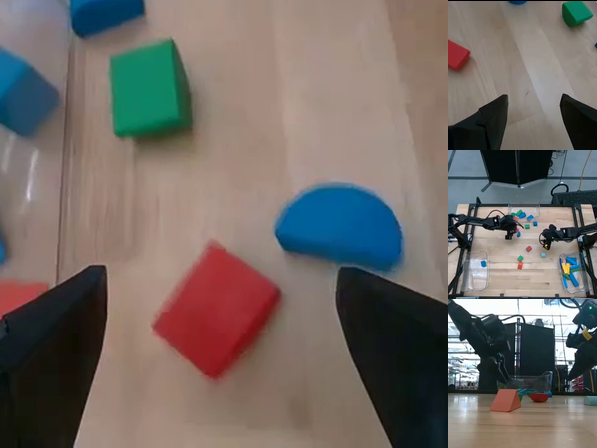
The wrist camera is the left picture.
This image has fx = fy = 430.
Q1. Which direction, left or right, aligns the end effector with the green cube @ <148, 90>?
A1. left

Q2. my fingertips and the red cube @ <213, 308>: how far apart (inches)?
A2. 1.4 in

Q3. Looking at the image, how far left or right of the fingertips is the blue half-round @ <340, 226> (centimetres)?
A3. right: 3.6 cm

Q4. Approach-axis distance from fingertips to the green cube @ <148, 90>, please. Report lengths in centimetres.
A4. 8.6 cm

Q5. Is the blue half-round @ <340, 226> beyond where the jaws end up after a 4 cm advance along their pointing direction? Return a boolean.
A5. false

